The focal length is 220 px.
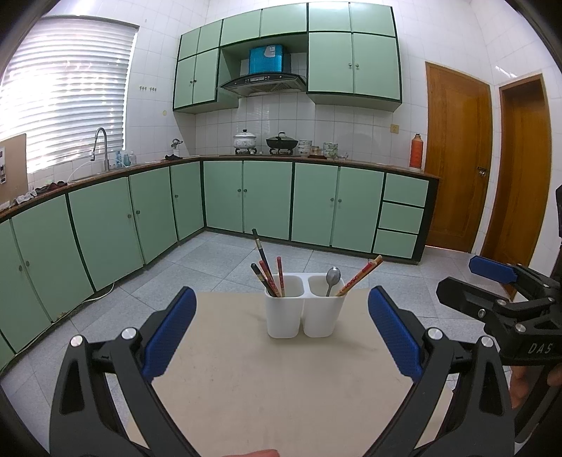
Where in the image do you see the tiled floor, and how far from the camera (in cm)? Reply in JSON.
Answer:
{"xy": [211, 260], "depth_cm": 167.4}

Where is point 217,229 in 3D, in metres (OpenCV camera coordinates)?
(-0.682, -0.017, 2.205)

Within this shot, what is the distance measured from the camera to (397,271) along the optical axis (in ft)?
5.165

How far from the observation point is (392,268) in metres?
1.617

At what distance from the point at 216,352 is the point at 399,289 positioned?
55.23 inches

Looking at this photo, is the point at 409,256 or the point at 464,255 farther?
the point at 464,255

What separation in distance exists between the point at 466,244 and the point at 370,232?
4.810 ft

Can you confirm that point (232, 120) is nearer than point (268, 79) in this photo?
No

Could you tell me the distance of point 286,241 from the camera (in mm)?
1993

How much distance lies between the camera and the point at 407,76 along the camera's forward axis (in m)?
1.502

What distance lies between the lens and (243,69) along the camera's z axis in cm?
200.3

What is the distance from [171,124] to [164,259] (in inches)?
61.20

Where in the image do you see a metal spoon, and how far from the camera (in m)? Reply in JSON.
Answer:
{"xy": [332, 278], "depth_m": 0.422}

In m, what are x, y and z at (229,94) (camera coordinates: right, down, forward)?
(-0.573, -1.488, 1.968)

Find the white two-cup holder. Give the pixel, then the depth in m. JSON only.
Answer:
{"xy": [304, 306], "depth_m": 0.382}

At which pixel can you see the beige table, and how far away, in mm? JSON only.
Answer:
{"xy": [281, 387], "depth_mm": 304}

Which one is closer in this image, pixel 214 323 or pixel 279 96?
pixel 214 323

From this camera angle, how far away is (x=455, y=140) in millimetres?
1556

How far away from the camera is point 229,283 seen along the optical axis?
1.412m

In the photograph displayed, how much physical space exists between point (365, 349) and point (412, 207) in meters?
1.480

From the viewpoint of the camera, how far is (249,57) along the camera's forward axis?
167.6cm
